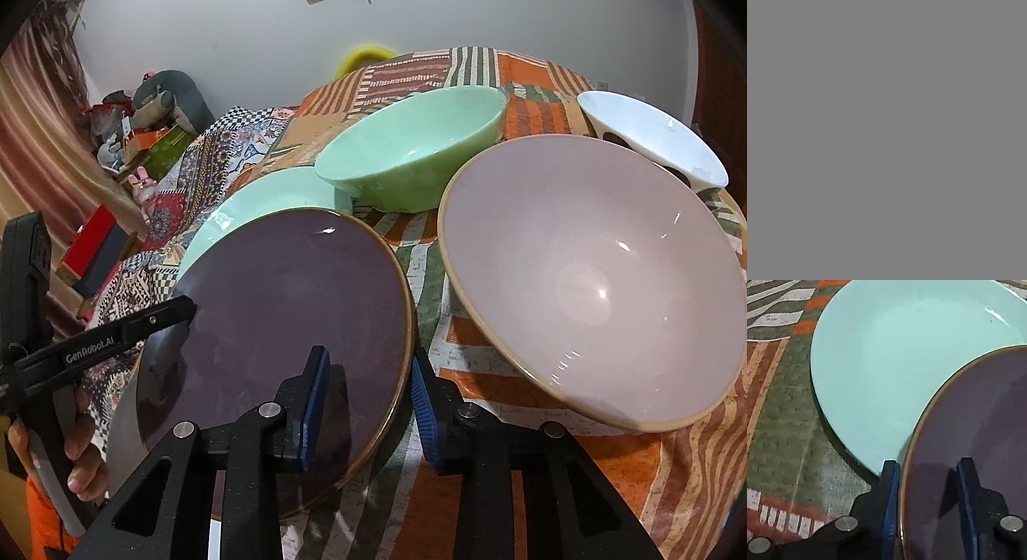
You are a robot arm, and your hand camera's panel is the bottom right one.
**Question:** how far is the mint plate at 911,343 from point 881,419 in real life
Answer in centimeters. Roughly is fine.
**Answer:** 6 cm

**Question:** Which is nearer to us in this shot, the mint plate at 911,343 or point 856,414?
**Answer:** point 856,414

**Question:** Along the viewing direction, how far away is point 881,419 in centimeters? Roughly is fine.
**Answer:** 15 cm

**Question:** What is the distance between the camera and point 777,556 in centimeters? Roughly is fine.
**Answer:** 7 cm

**Question:** Order point 1026,404 and point 902,490 by distance to the camera: which is closest?
**Answer:** point 902,490

